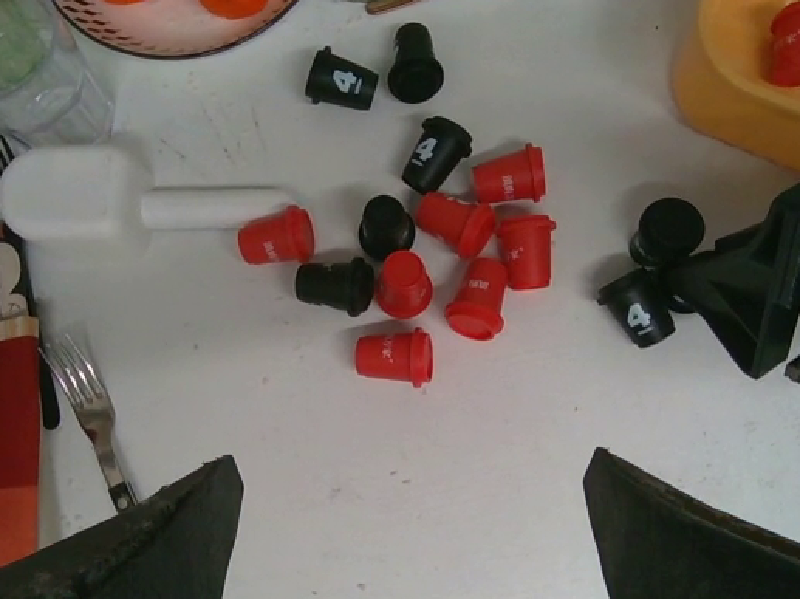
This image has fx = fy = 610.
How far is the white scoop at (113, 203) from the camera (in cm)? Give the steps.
Actual size ≈ 14.2 cm
Endpoints: (0, 179), (230, 228)
Apparent size = √((230 − 0)² + (228 − 179)²) = 235 px
Depth = focal length × actual size / apparent size = 610 × 14.2 / 235 = 36.9 cm
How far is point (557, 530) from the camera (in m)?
0.365
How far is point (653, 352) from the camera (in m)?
0.378
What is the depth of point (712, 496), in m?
0.363
